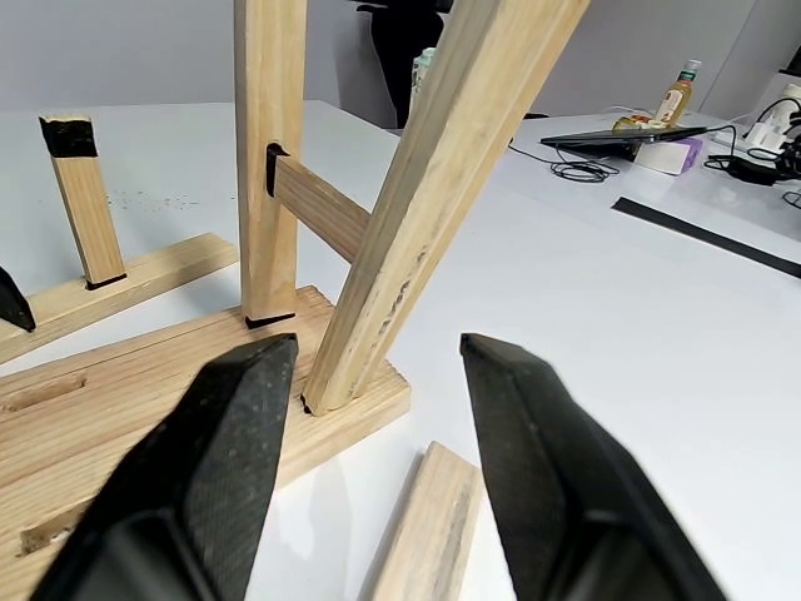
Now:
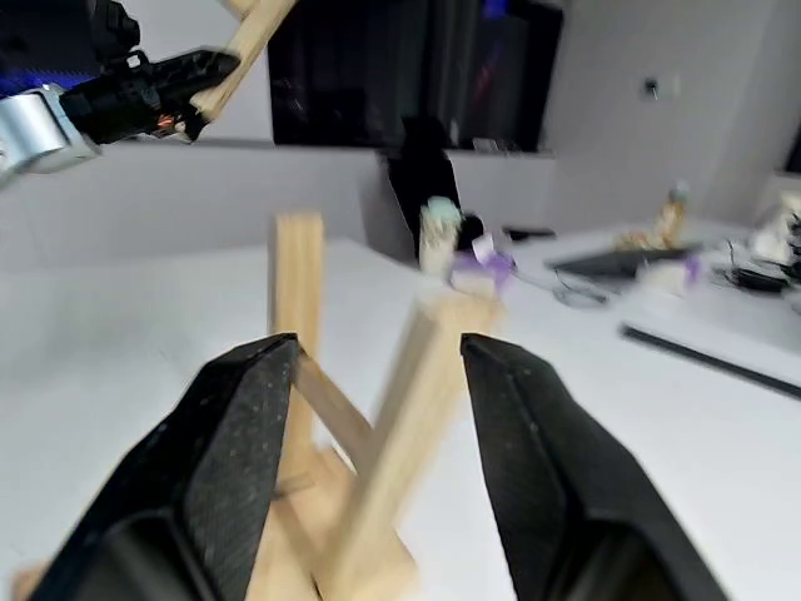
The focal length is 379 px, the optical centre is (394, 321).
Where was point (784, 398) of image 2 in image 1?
[771, 270]
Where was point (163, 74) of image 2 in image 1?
out of view
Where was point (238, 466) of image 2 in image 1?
on the gripper
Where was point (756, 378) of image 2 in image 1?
[746, 252]
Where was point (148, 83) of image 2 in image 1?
out of view
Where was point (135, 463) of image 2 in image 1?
on the gripper
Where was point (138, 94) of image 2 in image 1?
out of view
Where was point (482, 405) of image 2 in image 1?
on the gripper
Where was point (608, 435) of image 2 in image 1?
on the gripper
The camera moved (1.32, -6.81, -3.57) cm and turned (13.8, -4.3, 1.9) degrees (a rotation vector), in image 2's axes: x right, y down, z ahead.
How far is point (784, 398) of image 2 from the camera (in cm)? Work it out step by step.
Same point in image 1: (771, 270)
Lens distortion: small
With the camera's turn undone = (771, 270) rotated by (-13.8, 4.3, -1.9) degrees = (828, 347)
Disparity in y = 347 − 398 = -51 px
Pixels from centre = 347 − 321 = 26 px
Depth = (focal length × move down − pixels from centre × move ahead) ÷ disparity = (379 × (-6.81) − 26 × (-3.57)) ÷ (-51) = (-2580.99 − (-92.82)) ÷ (-51) = -2488.17 ÷ (-51) = 48.8 cm
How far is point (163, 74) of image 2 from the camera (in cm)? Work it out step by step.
Same point in image 1: out of view, so can't triangulate
Depth ≈ 29.2 cm
